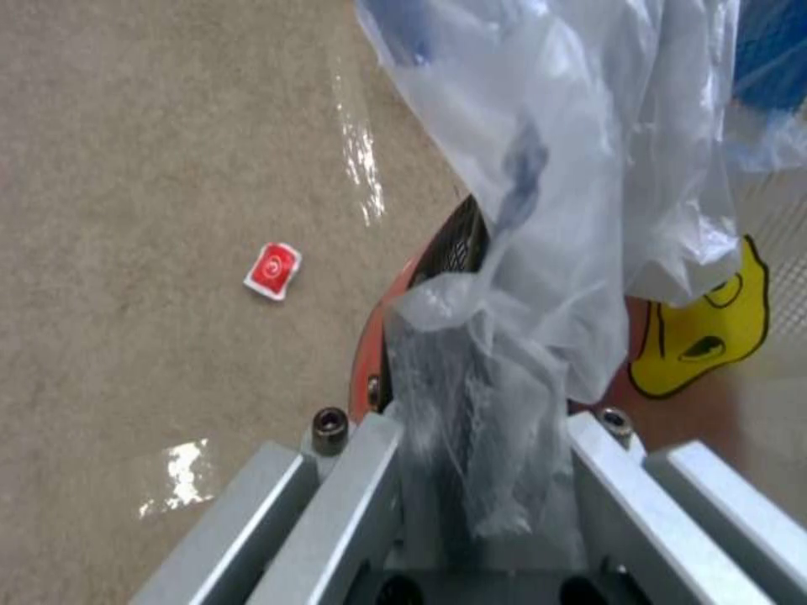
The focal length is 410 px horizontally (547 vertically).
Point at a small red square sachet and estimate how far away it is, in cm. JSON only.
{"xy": [276, 265], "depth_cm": 45.5}
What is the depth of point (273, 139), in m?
0.514
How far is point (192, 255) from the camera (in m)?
0.447
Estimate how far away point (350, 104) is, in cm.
55.9
